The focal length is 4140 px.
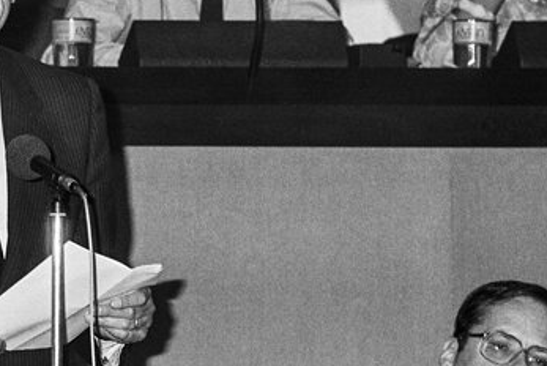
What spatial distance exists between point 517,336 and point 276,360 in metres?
1.03

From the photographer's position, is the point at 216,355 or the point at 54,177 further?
the point at 216,355

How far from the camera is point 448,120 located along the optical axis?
25.2 feet

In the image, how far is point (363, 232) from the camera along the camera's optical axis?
765 centimetres

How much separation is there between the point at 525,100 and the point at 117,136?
76cm

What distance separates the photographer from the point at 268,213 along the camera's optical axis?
24.9 feet

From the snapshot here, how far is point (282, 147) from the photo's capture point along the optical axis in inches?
301

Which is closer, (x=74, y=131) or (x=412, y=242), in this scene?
(x=74, y=131)

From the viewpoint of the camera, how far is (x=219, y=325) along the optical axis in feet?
24.6

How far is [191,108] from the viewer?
7532 millimetres

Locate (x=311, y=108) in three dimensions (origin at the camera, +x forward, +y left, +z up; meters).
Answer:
(7.60, -0.07, 0.14)

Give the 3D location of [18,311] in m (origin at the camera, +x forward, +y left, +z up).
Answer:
(4.47, 0.28, -0.14)

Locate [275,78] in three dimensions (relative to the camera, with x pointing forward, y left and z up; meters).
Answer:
(7.55, 0.00, 0.19)

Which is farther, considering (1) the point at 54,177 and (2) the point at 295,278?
(2) the point at 295,278

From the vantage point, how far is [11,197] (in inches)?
198

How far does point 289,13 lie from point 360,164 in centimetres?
158

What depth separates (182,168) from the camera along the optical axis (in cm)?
759

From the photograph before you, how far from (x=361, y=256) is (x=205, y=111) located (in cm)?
40

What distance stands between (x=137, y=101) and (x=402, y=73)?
50 centimetres

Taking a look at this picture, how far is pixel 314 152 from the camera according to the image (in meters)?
7.67

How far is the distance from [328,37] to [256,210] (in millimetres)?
375

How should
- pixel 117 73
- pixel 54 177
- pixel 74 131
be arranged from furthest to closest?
pixel 117 73 → pixel 74 131 → pixel 54 177

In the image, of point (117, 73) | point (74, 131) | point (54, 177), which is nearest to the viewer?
point (54, 177)
